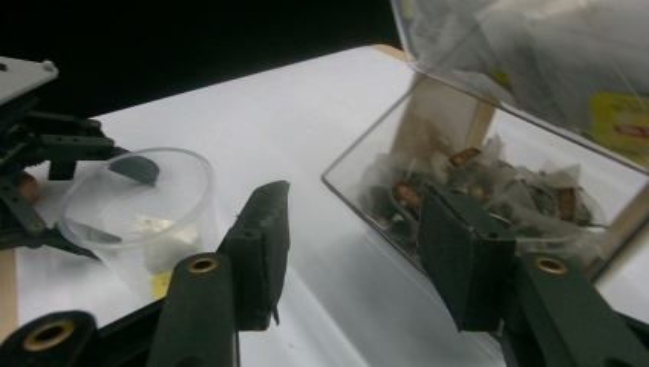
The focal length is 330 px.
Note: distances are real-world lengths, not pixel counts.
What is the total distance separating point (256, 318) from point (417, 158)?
18.3 cm

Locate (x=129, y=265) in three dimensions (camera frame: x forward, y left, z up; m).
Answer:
(0.160, 0.094, -0.040)

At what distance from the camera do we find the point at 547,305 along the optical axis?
56mm

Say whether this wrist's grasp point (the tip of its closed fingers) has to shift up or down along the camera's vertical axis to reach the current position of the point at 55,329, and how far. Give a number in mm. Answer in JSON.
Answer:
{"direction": "down", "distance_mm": 17}

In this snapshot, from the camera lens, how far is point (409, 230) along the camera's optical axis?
0.179 m

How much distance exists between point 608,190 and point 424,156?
0.200 meters

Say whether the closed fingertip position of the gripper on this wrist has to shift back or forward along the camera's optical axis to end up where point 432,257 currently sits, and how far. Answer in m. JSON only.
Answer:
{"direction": "back", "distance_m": 0.019}

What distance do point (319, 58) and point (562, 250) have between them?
0.442 m

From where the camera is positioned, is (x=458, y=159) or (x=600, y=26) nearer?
(x=600, y=26)

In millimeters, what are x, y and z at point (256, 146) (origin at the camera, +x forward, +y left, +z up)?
(350, 71, 39)

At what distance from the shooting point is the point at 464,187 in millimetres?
221

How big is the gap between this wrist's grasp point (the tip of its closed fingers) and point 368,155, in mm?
91

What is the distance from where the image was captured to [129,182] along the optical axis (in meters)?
0.185

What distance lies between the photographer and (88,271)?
235mm

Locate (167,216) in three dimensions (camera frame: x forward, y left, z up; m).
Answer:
(0.199, 0.094, -0.020)

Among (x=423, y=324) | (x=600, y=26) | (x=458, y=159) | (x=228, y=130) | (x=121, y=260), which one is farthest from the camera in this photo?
(x=228, y=130)

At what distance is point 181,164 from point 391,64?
0.409 m

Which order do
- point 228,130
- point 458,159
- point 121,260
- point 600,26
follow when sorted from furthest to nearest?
point 228,130
point 458,159
point 121,260
point 600,26

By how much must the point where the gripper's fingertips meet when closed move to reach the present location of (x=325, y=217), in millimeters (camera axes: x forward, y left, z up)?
(166, 8, -22)

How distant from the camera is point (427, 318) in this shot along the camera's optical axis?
213 millimetres

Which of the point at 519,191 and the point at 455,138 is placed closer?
the point at 519,191

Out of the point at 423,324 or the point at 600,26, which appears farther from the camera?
the point at 423,324

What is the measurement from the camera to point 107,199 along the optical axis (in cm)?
17.6

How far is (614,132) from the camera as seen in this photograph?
0.380 feet

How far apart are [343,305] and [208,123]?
26.3cm

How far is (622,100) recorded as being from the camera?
105 mm

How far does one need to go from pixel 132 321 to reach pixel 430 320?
19.4 cm
